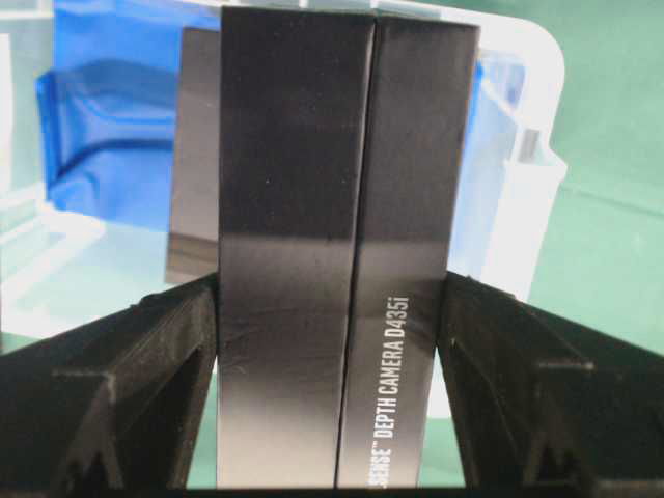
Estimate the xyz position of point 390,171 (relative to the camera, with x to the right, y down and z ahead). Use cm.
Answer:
(1.2, -1.7, 13.4)

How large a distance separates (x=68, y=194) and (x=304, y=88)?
423 mm

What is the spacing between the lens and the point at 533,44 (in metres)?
0.276

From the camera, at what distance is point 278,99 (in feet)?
0.411

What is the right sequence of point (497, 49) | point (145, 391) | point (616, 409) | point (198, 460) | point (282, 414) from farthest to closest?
point (198, 460), point (497, 49), point (282, 414), point (145, 391), point (616, 409)

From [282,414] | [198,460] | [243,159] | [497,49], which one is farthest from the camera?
[198,460]

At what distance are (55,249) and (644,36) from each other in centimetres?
42.0

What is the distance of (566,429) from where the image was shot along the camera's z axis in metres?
0.084

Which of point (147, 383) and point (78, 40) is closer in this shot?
point (147, 383)

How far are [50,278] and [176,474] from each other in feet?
1.206

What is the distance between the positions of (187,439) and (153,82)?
38.2 cm

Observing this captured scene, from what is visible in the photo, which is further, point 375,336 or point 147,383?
point 375,336

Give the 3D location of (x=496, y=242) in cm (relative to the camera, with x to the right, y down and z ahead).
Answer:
(7.8, -0.7, 31.1)

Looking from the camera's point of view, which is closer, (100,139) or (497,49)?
(497,49)

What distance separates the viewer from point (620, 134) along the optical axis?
1.446ft

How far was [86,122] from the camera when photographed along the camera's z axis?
0.483m

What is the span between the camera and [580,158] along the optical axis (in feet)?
1.473

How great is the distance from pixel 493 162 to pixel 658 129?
6.52 inches

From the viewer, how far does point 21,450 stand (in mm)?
78

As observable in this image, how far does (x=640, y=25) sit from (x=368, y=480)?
1.222 feet

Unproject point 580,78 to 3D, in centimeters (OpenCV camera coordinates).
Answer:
(16.2, -11.6, 43.3)

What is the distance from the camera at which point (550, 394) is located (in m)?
0.088

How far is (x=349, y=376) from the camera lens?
153 millimetres
